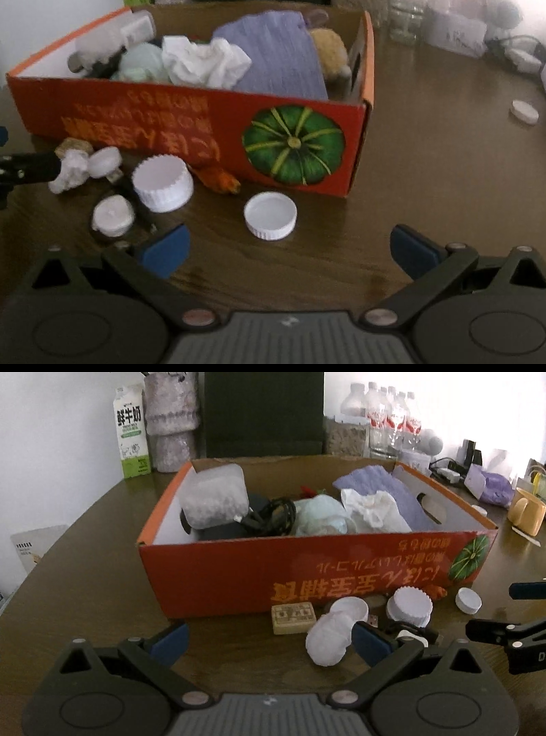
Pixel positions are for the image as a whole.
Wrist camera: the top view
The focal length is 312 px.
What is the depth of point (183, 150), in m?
0.202
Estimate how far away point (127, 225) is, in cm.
17.0
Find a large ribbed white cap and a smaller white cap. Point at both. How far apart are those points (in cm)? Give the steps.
Large ribbed white cap: pixel (163, 183), depth ≈ 18.5 cm
Smaller white cap: pixel (271, 215), depth ≈ 18.0 cm
Gap in the image plane ≈ 7.1 cm
Depth gap = 18.5 − 18.0 = 0.5 cm
Distance = √(gap in the image plane² + depth gap²) = √(7.1² + 0.5²) = 7.1 cm
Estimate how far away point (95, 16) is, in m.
0.772
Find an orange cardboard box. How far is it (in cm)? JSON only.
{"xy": [157, 118], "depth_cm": 18.8}
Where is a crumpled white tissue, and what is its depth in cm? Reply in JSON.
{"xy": [73, 170], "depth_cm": 18.5}
